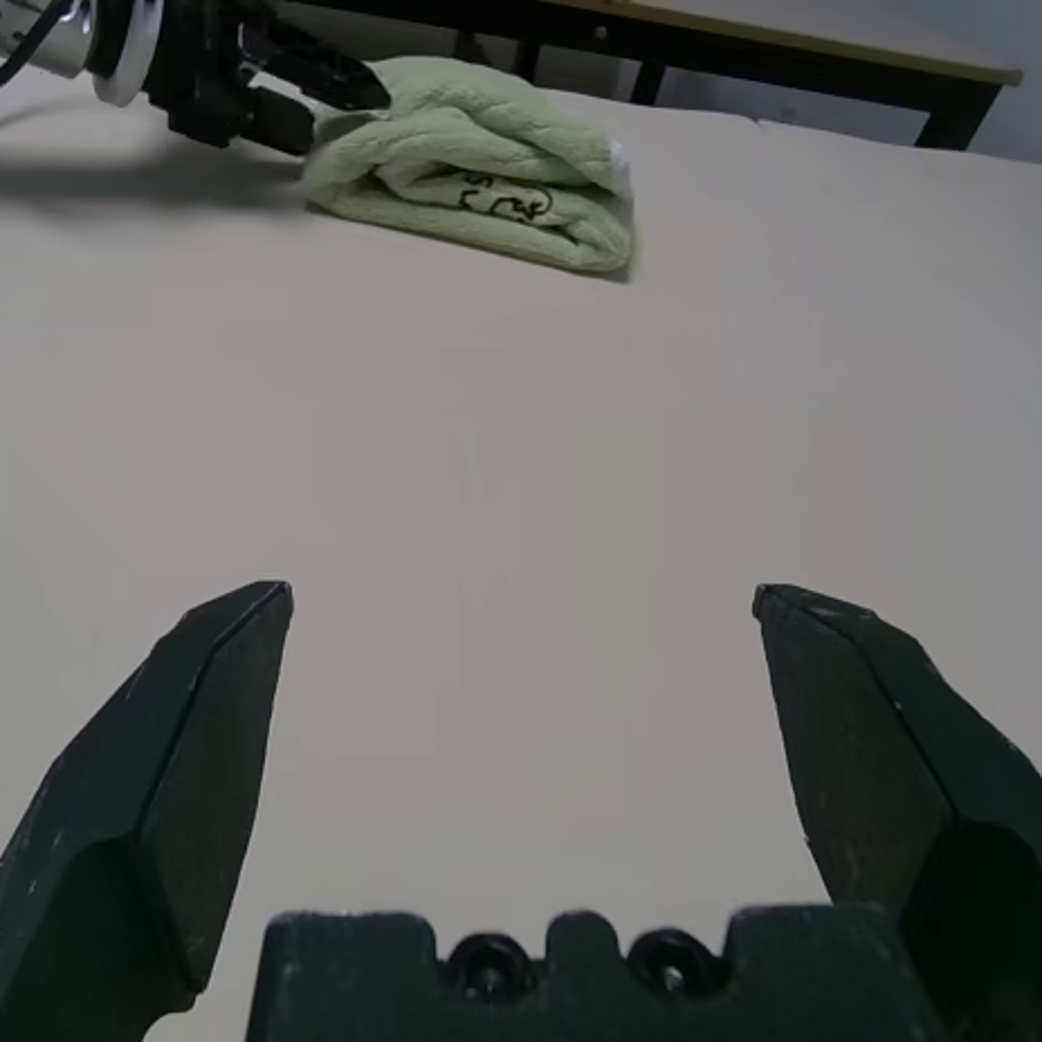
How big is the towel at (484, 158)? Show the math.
True size ≈ 16.3 cm
Edge pixels: (320, 120), (630, 192)
Apparent size = √((630 - 320)² + (192 - 120)²) = 318 px
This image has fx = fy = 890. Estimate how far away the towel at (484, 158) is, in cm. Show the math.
Depth = focal length · true size / apparent size = 890 · 16.3 / 318 = 45.6 cm
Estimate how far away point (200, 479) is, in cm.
27.1
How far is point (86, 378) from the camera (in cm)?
29.4
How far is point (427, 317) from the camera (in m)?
0.36
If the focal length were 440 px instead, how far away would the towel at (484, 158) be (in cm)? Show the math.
Depth = focal length · true size / apparent size = 440 · 16.3 / 318 = 22.6 cm
